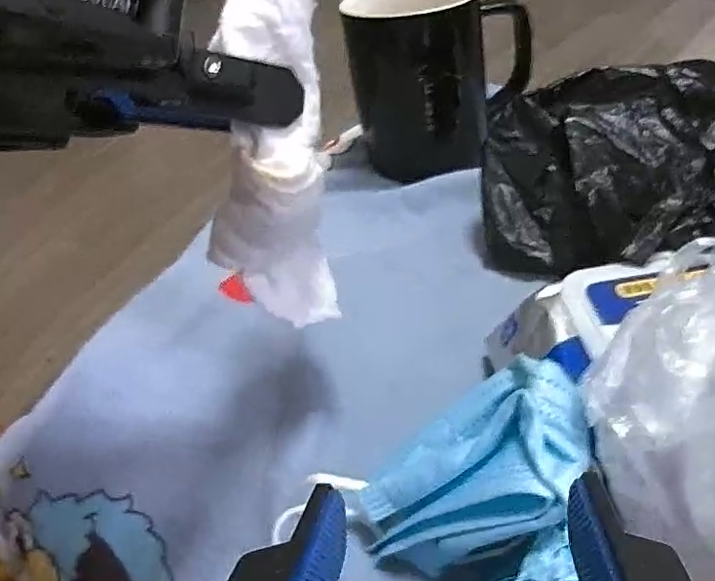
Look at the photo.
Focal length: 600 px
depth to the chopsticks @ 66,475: Not in frame.
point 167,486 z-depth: 9 inches.
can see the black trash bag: True.
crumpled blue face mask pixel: 479,470
